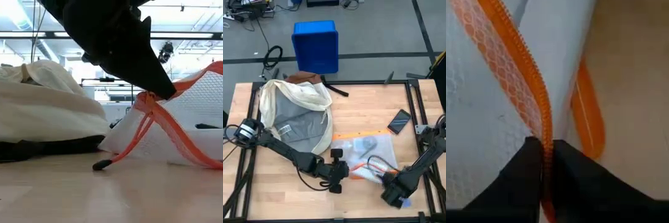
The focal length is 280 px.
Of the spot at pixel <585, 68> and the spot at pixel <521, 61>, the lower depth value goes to the spot at pixel <521, 61>.
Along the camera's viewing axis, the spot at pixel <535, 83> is 10.8 centimetres out.
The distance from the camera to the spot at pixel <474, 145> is 12.6 centimetres.
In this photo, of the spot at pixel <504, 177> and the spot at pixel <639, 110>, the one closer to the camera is the spot at pixel <504, 177>.
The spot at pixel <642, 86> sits 20.0 centimetres from the camera.
